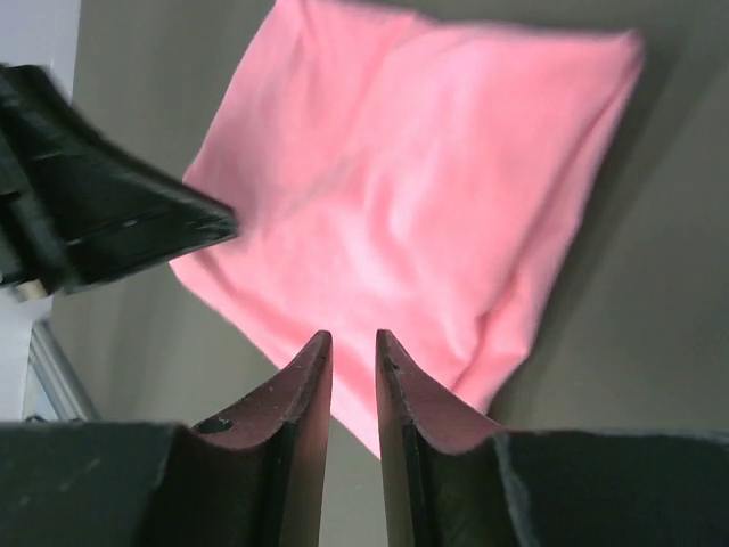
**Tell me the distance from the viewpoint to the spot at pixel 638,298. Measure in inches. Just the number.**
6.8

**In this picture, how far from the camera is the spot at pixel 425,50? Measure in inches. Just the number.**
8.3

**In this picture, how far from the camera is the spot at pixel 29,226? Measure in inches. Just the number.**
7.6

